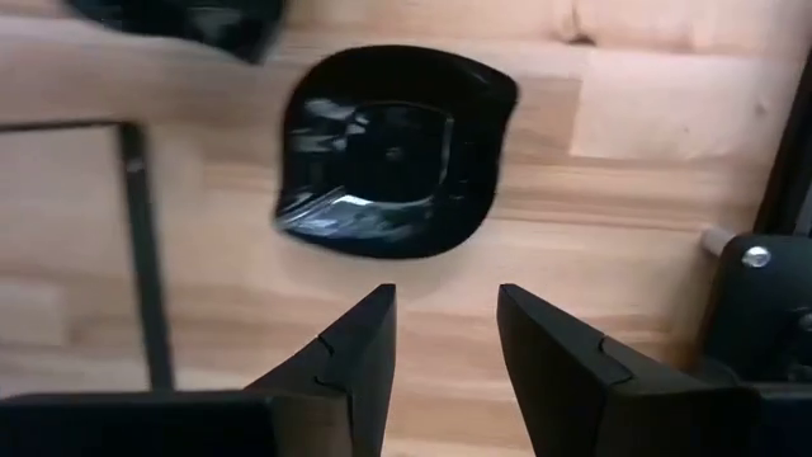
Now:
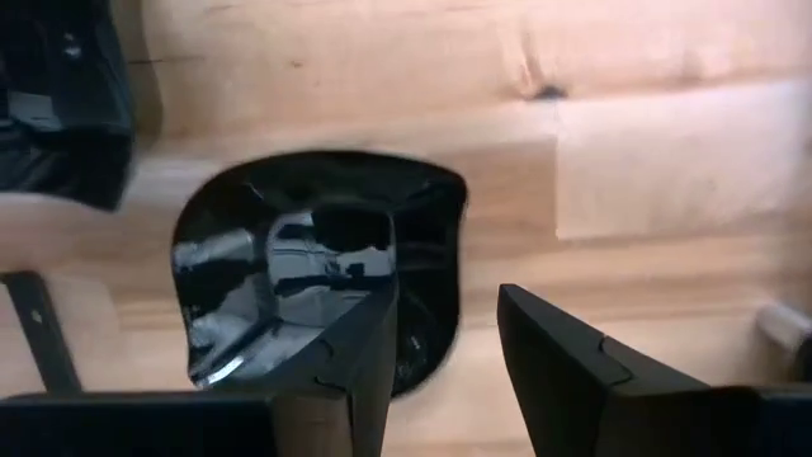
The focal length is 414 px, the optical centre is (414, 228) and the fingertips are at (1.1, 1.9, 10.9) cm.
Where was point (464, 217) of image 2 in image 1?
[509, 123]
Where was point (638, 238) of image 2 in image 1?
[628, 163]
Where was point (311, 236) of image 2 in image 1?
[385, 125]
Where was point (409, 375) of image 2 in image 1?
[438, 243]
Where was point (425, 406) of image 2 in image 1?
[447, 276]
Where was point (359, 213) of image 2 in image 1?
[426, 111]
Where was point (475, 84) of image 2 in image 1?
[529, 23]
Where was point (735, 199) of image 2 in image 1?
[700, 143]
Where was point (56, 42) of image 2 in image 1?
out of view
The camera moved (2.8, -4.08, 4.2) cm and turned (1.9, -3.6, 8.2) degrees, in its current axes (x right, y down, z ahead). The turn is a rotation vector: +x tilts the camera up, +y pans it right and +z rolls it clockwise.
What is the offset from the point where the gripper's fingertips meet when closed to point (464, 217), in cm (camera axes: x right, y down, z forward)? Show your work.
In image 1: (509, 123)
Lens distortion: small
Without the rotation = (509, 123) rotated by (-1.9, 3.6, -8.2) degrees = (521, 122)
Disparity in y = 122 - 217 = -95 px
Pixels from centre = 122 - 228 = -106 px
Depth = (focal length * move down - pixels from centre * move ahead) / disparity = (414 * (-4.08) - (-106) * 4.2) / (-95) = (-1689.12 - (-445.2)) / (-95) = -1243.92 / (-95) = 13.1 cm
Right of the camera = (x - centre x) * depth / focal length = (464 - 414) * 13.1 / 414 = 1.6 cm
Down from the camera = (y - centre y) * depth / focal length = (217 - 228) * 13.1 / 414 = -0.3 cm
From the fingertips = (right, down, depth) - fingertips = (1.6, -0.3, 13.1) - (1.1, 1.9, 10.9) = (0.5, -2.2, 2.2) cm
Would closing now pinch that exact spot? no
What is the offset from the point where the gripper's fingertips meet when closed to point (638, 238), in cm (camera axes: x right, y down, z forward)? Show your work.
In image 1: (628, 163)
Lens distortion: small
Without the rotation = (628, 163) rotated by (-1.9, 3.6, -8.2) degrees = (650, 142)
Disparity in y = 142 - 238 = -96 px
Pixels from centre = 142 - 228 = -86 px
Depth = (focal length * move down - pixels from centre * move ahead) / disparity = (414 * (-4.08) - (-86) * 4.2) / (-96) = (-1689.12 - (-361.2)) / (-96) = -1327.92 / (-96) = 13.8 cm
Right of the camera = (x - centre x) * depth / focal length = (638 - 414) * 13.8 / 414 = 7.5 cm
Down from the camera = (y - centre y) * depth / focal length = (238 - 228) * 13.8 / 414 = 0.3 cm
From the fingertips = (right, down, depth) - fingertips = (7.5, 0.3, 13.8) - (1.1, 1.9, 10.9) = (6.4, -1.6, 2.9) cm
Would closing now pinch that exact spot? no
